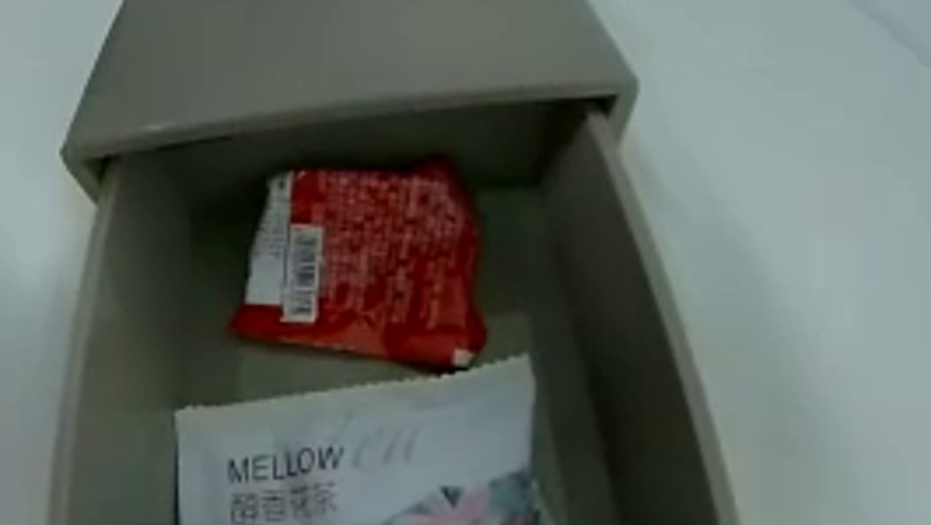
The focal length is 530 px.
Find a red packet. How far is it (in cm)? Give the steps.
Pixel: (362, 264)
Edges: (250, 264), (474, 264)
Span in the image = 474 − 250 = 224 px
Real span ≈ 5.8 cm
Depth = focal length × real span ÷ span in the image = 530 × 5.8 ÷ 224 = 13.7 cm
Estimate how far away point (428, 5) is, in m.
0.112
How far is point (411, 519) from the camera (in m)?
0.099
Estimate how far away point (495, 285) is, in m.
0.142
